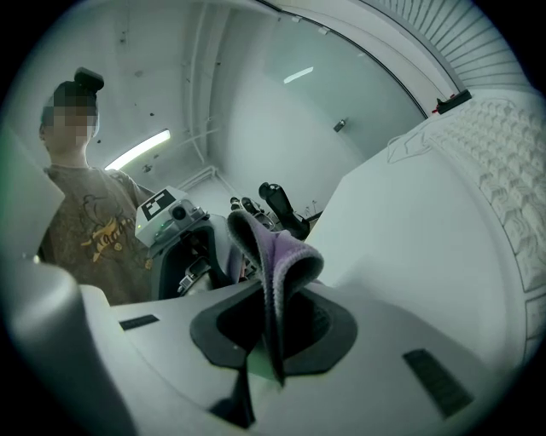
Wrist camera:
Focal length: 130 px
In this photo, does point (386,161) lie less than 0.2 metres from the point the shot was taken from?
Answer:
No
Range to point (242,140)? Use m.
Answer:
2.39 metres
Give me the direct distance from point (217,146) to point (167,249). Use m.
Answer:
3.62 metres
Which one is less deep in the scene, point (302,182) or point (217,146)?
Answer:
Point (302,182)
Point (167,249) — depth? Use m.
Answer:
0.13 metres
Tell me the distance from the viewpoint to point (293,175). Use m.
Answer:
2.23 metres
From the camera, how far is point (305,142)? Use m.
Answer:
1.71 metres
Please determine how far apart point (242,140) and point (302,182) are. Use m.
Answer:
1.50 metres
